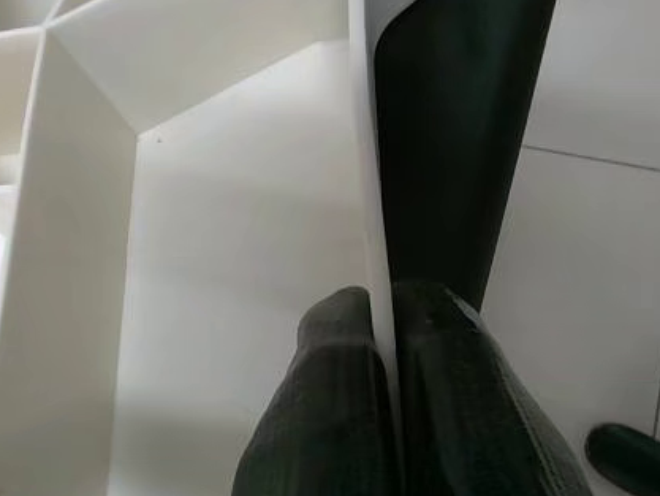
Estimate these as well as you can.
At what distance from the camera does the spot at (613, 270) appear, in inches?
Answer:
Approximately 33.2 inches.
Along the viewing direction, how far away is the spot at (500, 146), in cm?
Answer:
The spot at (500, 146) sits about 15.0 centimeters away.
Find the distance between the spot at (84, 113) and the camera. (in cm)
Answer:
I'd say 14.1 centimeters.
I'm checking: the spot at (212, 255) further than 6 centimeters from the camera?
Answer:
Yes
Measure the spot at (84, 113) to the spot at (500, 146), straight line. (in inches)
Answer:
It comes to 3.7 inches.
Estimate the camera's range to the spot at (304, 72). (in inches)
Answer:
5.9 inches.
